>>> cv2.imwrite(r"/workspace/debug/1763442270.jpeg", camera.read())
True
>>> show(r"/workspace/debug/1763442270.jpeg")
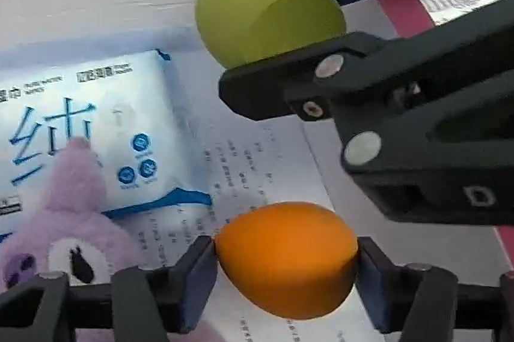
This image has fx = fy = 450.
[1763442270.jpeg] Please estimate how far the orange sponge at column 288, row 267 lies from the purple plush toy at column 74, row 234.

about 0.075 meters

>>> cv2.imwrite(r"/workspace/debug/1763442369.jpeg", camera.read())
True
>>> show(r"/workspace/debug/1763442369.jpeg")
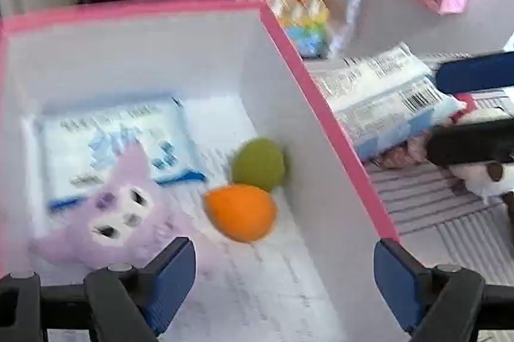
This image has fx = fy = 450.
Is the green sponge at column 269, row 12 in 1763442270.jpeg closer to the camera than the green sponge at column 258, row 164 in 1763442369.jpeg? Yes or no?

yes

